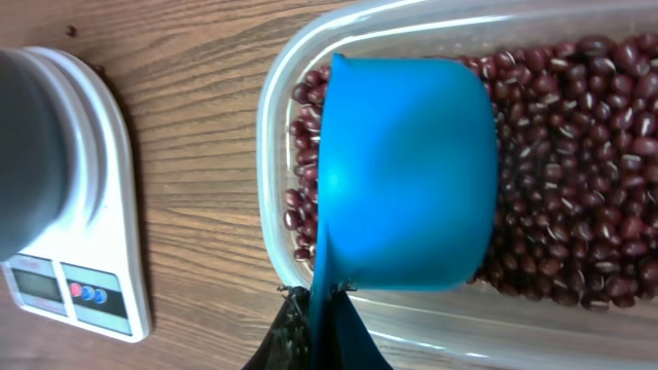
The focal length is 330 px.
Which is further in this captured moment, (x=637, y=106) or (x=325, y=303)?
(x=637, y=106)

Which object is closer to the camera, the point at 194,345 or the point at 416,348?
the point at 416,348

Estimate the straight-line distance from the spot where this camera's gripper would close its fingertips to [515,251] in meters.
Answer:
0.080

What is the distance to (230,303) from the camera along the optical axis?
0.770 feet

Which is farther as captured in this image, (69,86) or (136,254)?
(136,254)

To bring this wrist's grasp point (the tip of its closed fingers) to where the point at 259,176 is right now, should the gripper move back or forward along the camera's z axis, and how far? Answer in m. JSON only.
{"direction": "forward", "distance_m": 0.031}

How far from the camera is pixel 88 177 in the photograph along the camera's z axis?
0.216 meters

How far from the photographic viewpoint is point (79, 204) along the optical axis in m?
0.220

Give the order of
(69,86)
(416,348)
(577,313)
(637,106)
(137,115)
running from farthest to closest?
(137,115) → (69,86) → (416,348) → (577,313) → (637,106)

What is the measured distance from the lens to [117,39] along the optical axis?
23.6 cm

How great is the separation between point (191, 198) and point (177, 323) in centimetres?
10.2

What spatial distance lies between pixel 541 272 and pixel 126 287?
258 millimetres

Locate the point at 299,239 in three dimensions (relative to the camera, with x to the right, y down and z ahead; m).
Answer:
(-0.010, 0.022, 0.131)

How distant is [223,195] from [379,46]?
0.148m

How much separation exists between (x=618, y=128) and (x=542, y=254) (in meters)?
0.049

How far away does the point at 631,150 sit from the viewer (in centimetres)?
10.9

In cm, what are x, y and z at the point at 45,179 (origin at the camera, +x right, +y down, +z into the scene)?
(-16.5, -0.2, 19.5)

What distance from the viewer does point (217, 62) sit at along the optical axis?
0.689ft

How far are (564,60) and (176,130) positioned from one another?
0.219 metres

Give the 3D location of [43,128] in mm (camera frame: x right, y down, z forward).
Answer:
(-164, -32, 192)

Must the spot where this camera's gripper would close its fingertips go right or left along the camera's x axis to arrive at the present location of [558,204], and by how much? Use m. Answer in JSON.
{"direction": "right", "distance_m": 0.083}

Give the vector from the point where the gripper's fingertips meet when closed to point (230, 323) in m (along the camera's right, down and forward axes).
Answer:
(-0.068, 0.065, 0.143)

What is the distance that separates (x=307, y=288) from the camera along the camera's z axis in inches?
4.99

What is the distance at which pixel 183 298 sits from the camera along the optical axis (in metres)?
0.250

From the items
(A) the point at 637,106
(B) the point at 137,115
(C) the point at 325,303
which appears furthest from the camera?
(B) the point at 137,115

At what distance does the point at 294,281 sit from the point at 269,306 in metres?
0.108

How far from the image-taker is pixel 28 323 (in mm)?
331
